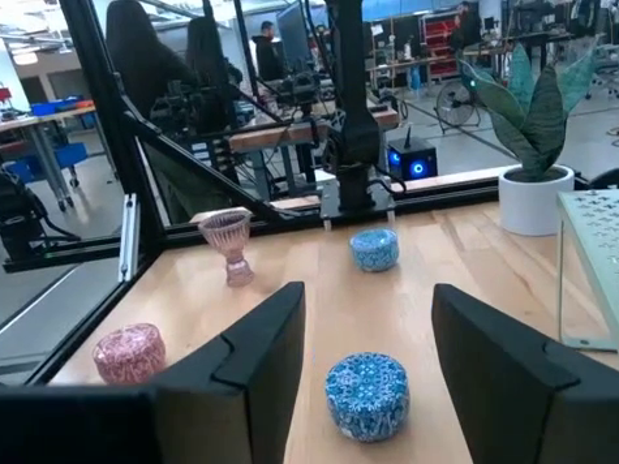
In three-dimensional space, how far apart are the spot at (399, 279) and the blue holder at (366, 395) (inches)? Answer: 9.2 inches
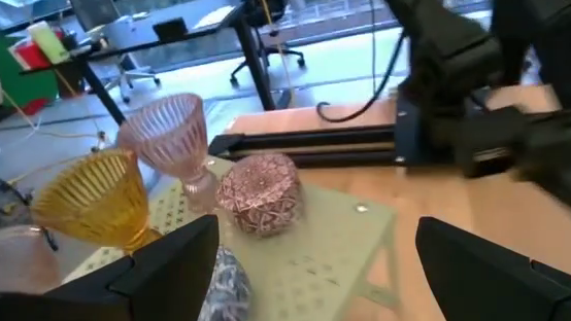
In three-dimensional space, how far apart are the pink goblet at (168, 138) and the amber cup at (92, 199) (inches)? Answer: 2.5 inches
